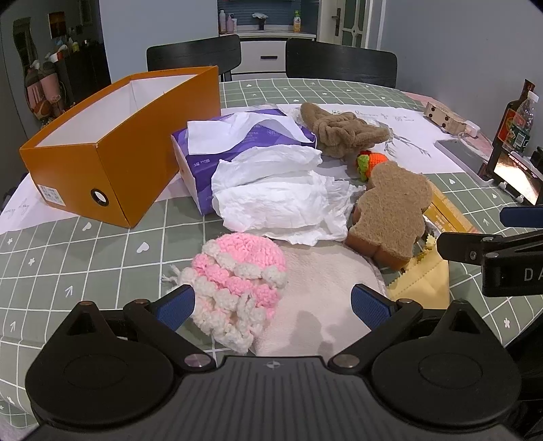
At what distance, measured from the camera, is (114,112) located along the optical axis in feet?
1.257

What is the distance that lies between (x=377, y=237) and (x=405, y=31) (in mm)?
1115

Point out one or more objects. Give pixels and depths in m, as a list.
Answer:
- pale cloth [325, 301]: 0.208 m
- desk [101, 244]: 0.247 m
- tissues [278, 200]: 0.235 m
- orange box [112, 145]: 0.200 m
- small pink hat [237, 275]: 0.186 m

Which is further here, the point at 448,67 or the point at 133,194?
the point at 448,67

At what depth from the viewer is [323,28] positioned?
4.762 feet

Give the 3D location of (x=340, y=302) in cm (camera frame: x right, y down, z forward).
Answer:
(5.8, 6.5, 20.8)

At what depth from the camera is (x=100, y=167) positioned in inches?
7.77

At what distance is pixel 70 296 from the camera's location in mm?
198

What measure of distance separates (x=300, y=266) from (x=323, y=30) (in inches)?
78.38

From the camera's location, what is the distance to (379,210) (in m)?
0.234

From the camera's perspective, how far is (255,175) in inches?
9.44

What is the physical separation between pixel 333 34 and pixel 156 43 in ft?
4.328

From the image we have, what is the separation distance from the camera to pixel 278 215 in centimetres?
23.5

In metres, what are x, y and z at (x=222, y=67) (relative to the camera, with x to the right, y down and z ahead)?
(-0.214, -0.671, 0.899)

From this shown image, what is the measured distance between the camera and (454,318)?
0.232ft

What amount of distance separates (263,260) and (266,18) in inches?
95.33

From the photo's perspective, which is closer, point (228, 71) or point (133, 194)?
point (133, 194)

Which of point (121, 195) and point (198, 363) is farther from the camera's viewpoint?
point (121, 195)
